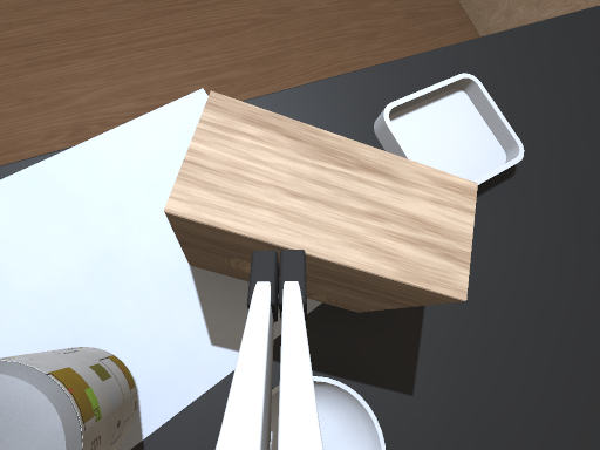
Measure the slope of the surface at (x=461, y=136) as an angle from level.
0°
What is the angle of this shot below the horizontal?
70°
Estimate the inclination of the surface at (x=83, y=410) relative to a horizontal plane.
90°
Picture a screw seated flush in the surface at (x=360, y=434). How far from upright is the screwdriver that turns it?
46°
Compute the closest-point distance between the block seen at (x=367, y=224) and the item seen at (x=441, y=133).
6.1 cm
